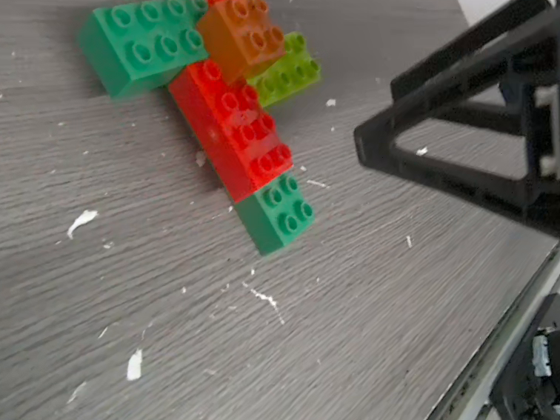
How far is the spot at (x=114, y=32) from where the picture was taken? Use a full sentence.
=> Along the camera's viewing axis, the spot at (x=114, y=32) is 0.220 m out.
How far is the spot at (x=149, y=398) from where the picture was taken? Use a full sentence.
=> Along the camera's viewing axis, the spot at (x=149, y=398) is 0.208 m out.
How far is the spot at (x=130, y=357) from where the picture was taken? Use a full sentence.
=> Along the camera's viewing axis, the spot at (x=130, y=357) is 0.208 m out.
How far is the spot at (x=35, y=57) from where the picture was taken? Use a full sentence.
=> Along the camera's viewing axis, the spot at (x=35, y=57) is 0.221 m out.
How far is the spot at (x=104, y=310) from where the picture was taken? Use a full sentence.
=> Along the camera's viewing axis, the spot at (x=104, y=310) is 0.207 m out.
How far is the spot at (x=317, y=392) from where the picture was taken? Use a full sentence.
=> Along the camera's viewing axis, the spot at (x=317, y=392) is 0.272 m out.
